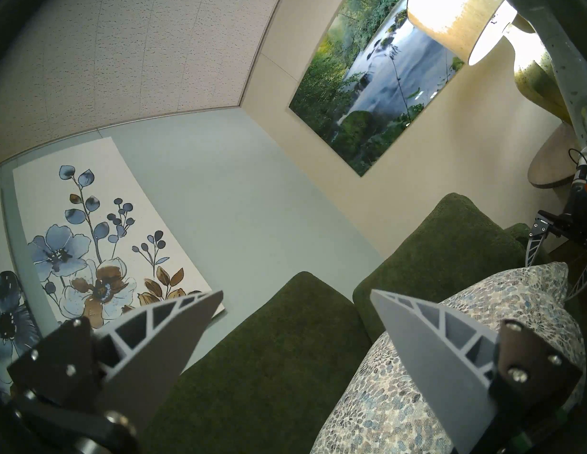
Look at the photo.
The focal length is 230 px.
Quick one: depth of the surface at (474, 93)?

103.6 cm

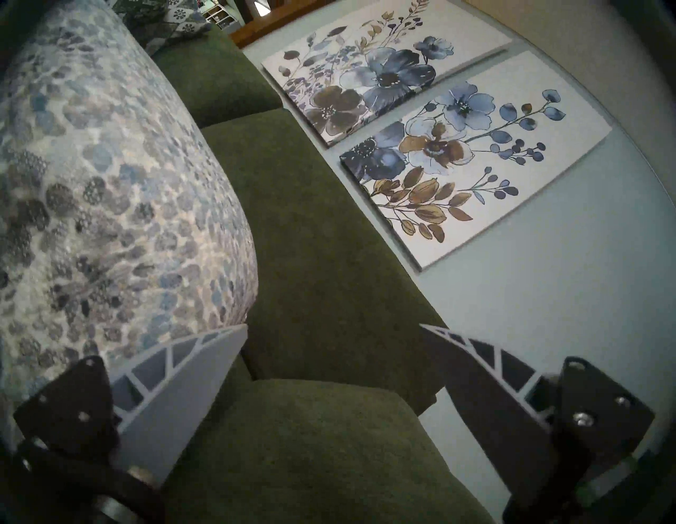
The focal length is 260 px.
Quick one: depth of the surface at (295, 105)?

126.4 cm

